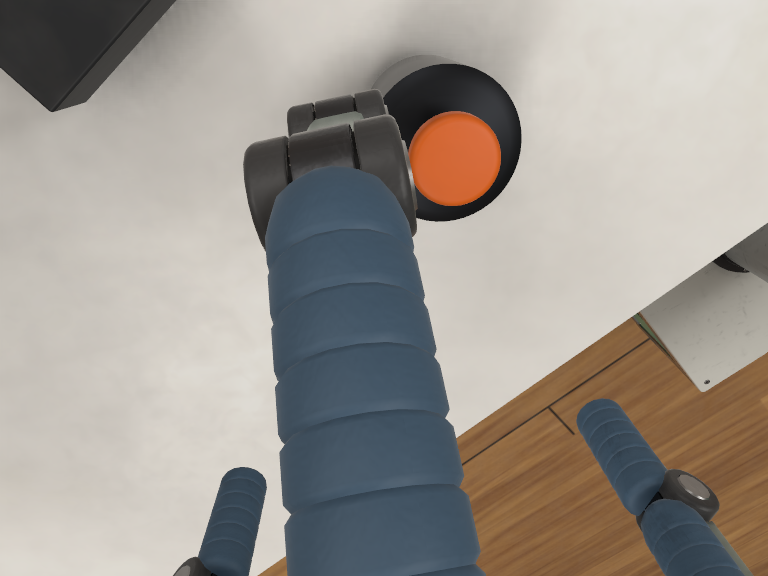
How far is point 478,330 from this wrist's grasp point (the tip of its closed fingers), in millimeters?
317

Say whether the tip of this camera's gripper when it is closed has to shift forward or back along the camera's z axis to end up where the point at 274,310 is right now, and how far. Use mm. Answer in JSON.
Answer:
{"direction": "back", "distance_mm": 121}

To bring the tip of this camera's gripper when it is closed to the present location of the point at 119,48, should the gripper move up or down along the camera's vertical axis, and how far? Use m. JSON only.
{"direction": "up", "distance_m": 0.160}

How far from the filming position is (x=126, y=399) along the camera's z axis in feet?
1.613

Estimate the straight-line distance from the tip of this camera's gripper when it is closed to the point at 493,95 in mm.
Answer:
189

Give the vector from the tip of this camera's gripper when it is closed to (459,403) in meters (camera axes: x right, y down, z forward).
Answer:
(0.066, 0.085, 0.341)

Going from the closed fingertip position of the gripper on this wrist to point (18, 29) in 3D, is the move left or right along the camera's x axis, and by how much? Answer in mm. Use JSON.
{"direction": "left", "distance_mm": 198}

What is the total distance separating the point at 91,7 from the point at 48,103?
5.9 centimetres

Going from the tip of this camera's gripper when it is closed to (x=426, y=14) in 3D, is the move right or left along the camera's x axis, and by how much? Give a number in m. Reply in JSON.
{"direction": "right", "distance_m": 0.024}

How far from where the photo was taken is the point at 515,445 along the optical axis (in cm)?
151.8

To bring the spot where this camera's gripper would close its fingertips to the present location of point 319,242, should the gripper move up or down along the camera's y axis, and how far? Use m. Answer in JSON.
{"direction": "up", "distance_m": 0.028}

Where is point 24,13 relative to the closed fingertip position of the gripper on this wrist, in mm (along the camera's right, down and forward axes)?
(-193, -167, 110)

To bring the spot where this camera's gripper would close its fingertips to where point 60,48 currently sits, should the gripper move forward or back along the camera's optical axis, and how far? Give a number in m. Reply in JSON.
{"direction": "forward", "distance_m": 0.118}

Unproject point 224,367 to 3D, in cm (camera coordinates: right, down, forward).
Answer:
(-14.1, 7.0, 48.3)

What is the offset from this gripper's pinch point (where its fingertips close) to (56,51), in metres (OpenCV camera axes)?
(-0.181, -0.151, 0.119)

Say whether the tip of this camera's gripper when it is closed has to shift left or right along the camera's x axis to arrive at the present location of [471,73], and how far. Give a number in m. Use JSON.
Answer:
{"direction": "right", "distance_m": 0.042}

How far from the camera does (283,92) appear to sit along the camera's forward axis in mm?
386

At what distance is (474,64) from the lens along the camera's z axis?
0.386m

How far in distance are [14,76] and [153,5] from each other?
85mm

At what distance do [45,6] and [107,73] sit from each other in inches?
2.01
